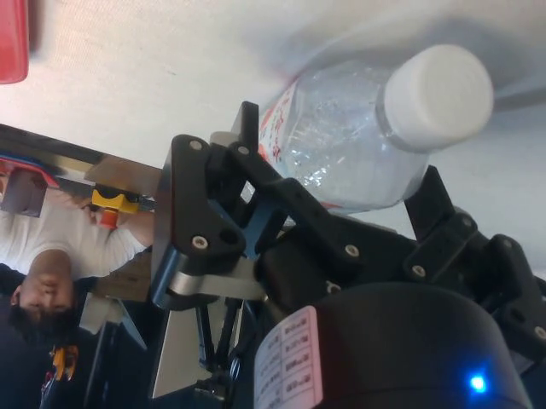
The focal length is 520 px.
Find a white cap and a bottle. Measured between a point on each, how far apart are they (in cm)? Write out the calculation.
White cap: at (438, 95), depth ≈ 16.3 cm
Bottle: at (355, 129), depth ≈ 19.8 cm
Gap across the image ≈ 2.1 cm
Depth gap = 19.8 - 16.3 = 3.5 cm
Distance = sqrt(gap across the image^2 + depth gap^2) = sqrt(2.1^2 + 3.5^2) = 4.1 cm
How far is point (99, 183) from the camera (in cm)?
110.6
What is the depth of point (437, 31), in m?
0.192
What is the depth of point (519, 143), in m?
0.287
